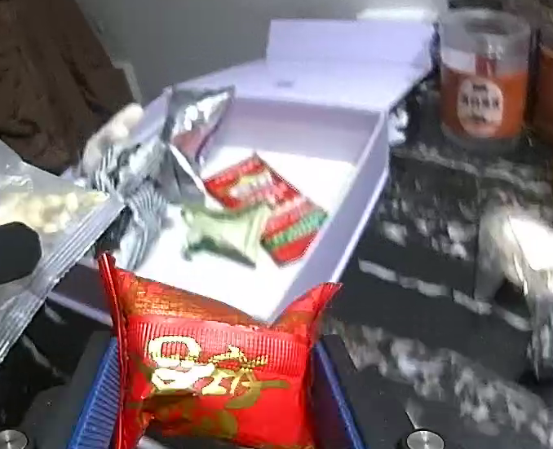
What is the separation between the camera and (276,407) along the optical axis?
0.10 meters

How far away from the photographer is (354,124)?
408 millimetres

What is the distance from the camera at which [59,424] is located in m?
0.08

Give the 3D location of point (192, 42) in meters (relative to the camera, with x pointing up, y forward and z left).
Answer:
(0.331, 0.864, 0.147)

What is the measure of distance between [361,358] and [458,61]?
10.49 inches

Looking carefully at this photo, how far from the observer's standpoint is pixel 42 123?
0.84m

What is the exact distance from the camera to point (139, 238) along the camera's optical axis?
0.35 meters

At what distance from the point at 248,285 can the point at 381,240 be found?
0.336 feet

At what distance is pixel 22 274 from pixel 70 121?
2.734ft

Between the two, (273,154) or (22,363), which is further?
(273,154)

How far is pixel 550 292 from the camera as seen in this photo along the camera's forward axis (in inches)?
11.00

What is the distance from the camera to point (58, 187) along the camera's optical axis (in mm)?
176

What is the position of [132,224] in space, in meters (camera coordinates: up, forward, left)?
(0.000, 0.347, 0.102)

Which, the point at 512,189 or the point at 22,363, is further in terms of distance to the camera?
the point at 512,189

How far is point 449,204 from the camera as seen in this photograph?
1.256 ft

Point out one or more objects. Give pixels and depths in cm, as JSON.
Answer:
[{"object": "box", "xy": [359, 178], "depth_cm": 33.8}]

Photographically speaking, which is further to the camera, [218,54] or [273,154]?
[218,54]

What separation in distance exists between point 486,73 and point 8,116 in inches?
29.98
